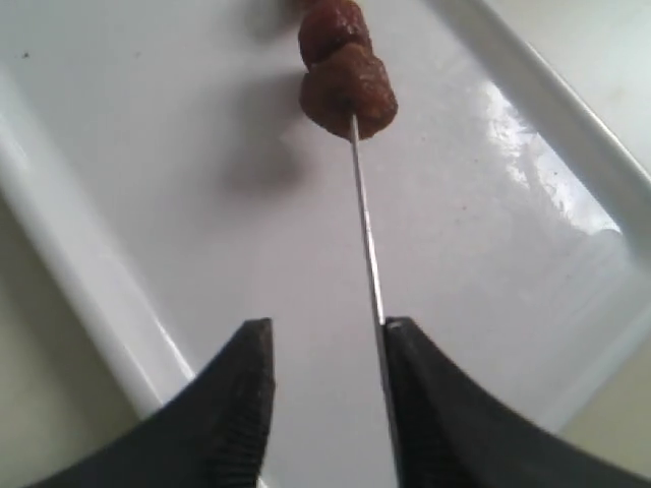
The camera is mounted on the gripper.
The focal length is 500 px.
What's the distance from my viewpoint to the surface at (379,254)? 0.172 metres.
What's the distance from my viewpoint to the surface at (438,308)? 0.169 metres.
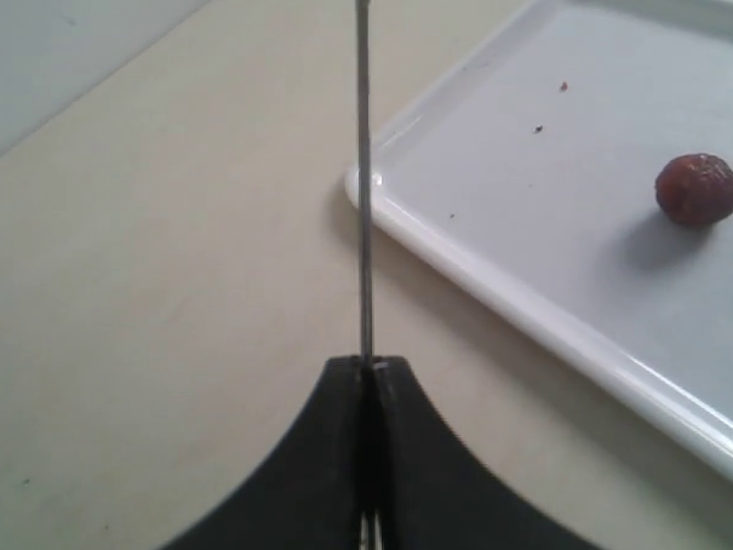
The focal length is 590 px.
What's the distance from my viewpoint to the surface at (674,149)? 0.252 metres.
What's the distance from my viewpoint to the surface at (629,274)? 0.228 metres.
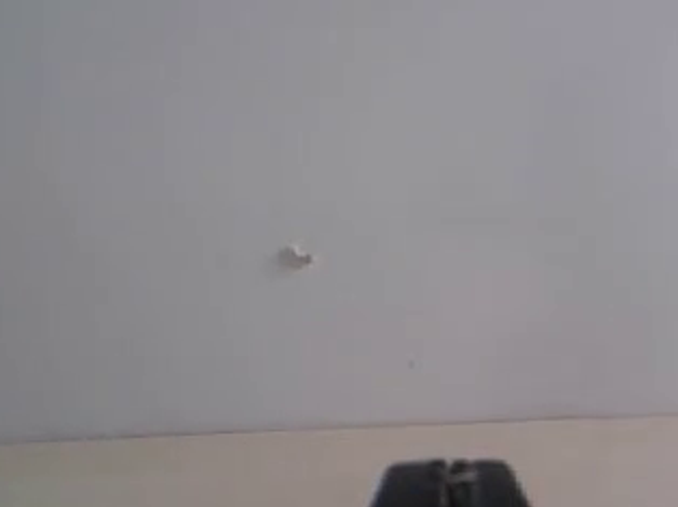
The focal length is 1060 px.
What's the distance from my viewpoint to the surface at (340,46)? 0.641 metres.
What's the distance from my viewpoint to the surface at (96,76)? 0.620 metres.
